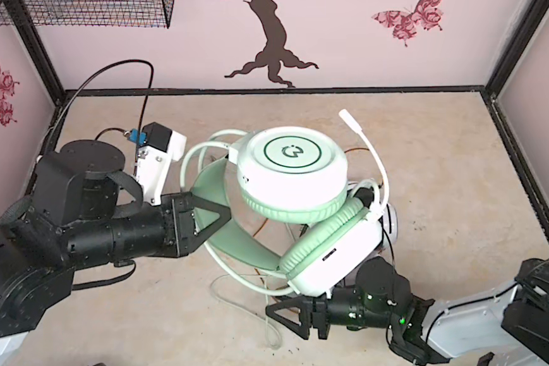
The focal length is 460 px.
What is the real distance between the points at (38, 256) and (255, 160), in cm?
19.8
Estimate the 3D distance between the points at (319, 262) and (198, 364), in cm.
54.4
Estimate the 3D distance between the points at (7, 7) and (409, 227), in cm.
101.3
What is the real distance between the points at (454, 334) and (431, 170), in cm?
52.7
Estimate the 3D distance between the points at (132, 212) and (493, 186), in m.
0.888
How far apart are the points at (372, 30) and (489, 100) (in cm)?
40.5
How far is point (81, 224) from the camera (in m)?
0.408
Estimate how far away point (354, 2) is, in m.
1.083
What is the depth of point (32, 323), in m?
0.395
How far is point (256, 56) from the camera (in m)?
1.203
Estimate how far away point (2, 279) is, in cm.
35.9
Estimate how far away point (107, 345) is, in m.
0.834
